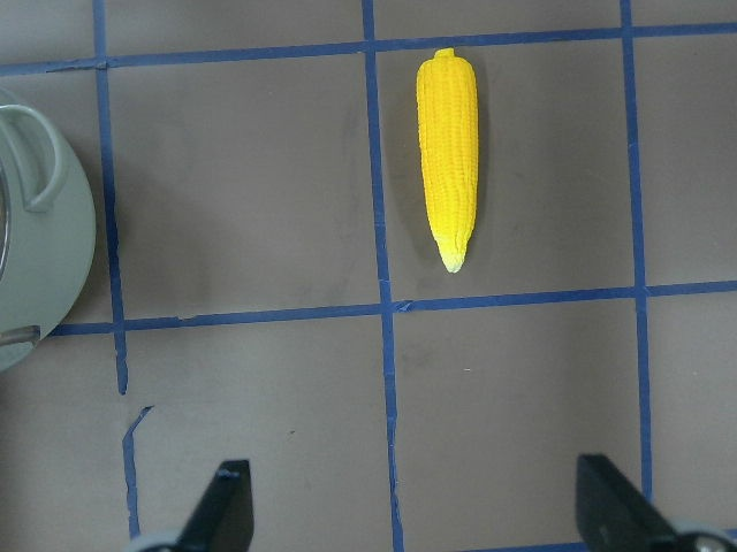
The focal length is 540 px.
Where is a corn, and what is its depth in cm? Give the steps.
Pixel: (446, 81)
Opposite edges: (444, 48), (455, 271)
Size in pixels = sqrt((455 - 444)^2 + (271 - 48)^2) = 223 px
Actual size: about 18.9 cm
Distance = focal length * actual size / size in pixels = 540 * 18.9 / 223 = 45.8 cm
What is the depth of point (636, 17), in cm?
48.4
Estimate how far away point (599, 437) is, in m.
0.50
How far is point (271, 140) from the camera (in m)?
0.48
